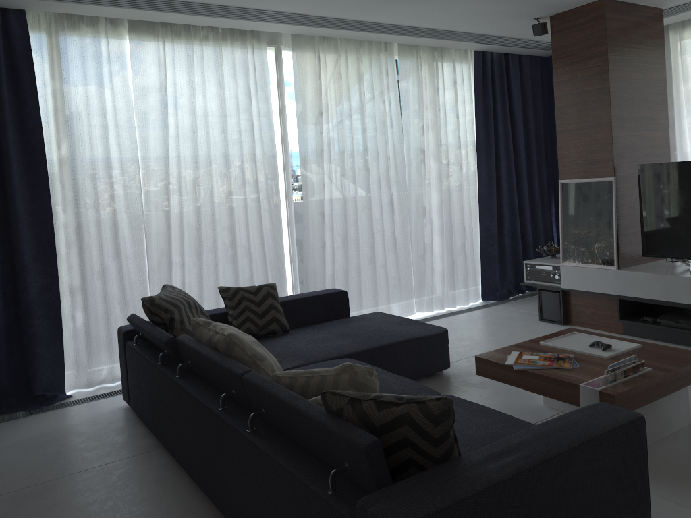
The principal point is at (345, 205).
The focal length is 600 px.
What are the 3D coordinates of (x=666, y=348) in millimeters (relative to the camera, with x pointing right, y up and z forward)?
(1635, -727, 3037)

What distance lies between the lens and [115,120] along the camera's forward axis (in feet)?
13.7

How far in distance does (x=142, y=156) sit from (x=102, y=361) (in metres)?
1.47

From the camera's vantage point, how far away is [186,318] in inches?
134

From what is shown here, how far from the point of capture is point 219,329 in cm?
264

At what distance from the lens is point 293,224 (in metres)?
5.06

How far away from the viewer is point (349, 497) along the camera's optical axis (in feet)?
5.27

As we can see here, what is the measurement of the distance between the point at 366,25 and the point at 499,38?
148 centimetres

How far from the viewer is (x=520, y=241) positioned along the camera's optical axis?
6.30m

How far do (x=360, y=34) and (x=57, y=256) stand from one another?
292cm

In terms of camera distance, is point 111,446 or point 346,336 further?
point 346,336

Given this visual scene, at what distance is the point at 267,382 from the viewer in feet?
6.92

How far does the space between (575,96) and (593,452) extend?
3.57 metres

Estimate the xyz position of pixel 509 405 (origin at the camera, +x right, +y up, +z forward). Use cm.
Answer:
(91, -111, 331)

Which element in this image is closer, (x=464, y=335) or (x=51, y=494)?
(x=51, y=494)

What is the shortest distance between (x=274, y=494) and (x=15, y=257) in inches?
109

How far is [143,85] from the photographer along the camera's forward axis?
170 inches

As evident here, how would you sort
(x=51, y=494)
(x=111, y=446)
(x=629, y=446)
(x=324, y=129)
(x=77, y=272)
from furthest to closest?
(x=324, y=129), (x=77, y=272), (x=111, y=446), (x=51, y=494), (x=629, y=446)

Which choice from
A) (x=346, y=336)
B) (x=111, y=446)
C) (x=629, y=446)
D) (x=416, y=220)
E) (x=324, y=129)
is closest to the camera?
(x=629, y=446)

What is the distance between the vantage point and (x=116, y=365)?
13.8 feet

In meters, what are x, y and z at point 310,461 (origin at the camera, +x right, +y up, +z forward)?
(-0.11, -0.79, 1.83)

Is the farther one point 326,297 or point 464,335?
point 464,335

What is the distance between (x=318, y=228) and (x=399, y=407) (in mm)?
3415
